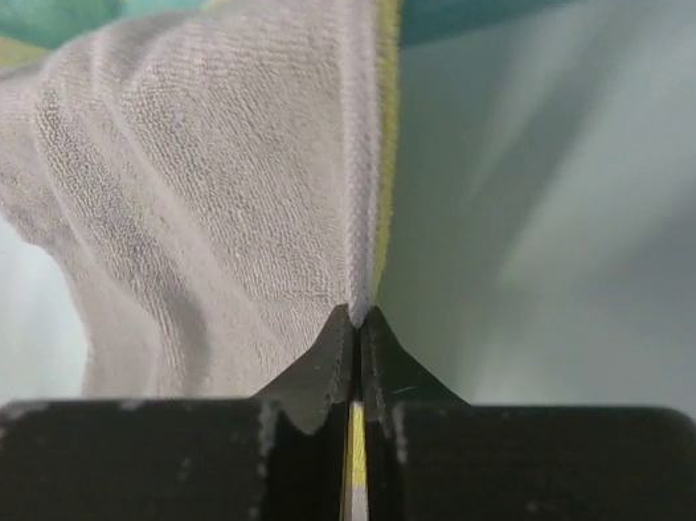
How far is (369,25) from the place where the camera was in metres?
0.144

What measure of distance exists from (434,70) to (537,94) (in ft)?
0.137

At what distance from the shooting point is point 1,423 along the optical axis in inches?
1.54

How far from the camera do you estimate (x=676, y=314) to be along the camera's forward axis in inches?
5.69

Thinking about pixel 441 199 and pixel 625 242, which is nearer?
pixel 625 242

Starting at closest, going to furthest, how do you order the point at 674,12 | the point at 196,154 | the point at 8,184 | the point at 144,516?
the point at 144,516, the point at 674,12, the point at 196,154, the point at 8,184

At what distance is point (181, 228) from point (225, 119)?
56mm

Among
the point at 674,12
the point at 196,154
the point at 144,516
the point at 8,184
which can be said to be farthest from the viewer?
the point at 8,184

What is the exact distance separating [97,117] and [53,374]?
0.256 m

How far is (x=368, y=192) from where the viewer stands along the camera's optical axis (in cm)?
14.9

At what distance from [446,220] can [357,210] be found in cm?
5.3

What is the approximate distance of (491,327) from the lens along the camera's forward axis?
178 millimetres

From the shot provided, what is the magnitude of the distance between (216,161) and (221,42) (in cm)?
3.9

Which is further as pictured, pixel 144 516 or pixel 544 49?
pixel 544 49

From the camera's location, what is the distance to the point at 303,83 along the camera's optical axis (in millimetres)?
157

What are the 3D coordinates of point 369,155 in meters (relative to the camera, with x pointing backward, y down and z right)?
(-0.148, -0.030, 0.006)

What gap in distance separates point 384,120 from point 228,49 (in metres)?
0.056

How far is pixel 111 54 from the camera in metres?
0.187

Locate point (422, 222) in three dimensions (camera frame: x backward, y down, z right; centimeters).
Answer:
(-19.8, -1.4, 2.9)

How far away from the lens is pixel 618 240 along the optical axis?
0.155 metres

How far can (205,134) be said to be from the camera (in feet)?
0.581

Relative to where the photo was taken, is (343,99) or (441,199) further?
(441,199)

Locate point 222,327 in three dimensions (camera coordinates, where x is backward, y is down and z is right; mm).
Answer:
(-218, 28, -52)
